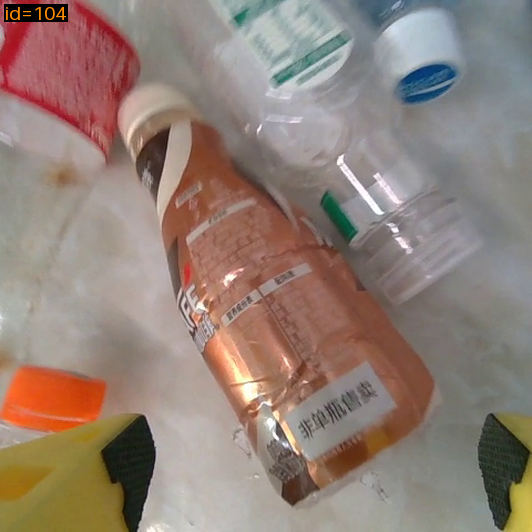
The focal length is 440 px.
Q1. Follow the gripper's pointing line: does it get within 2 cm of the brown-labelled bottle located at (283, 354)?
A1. yes

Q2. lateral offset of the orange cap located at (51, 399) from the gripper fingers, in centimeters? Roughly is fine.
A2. left: 9

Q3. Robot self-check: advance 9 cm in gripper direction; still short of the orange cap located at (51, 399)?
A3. no

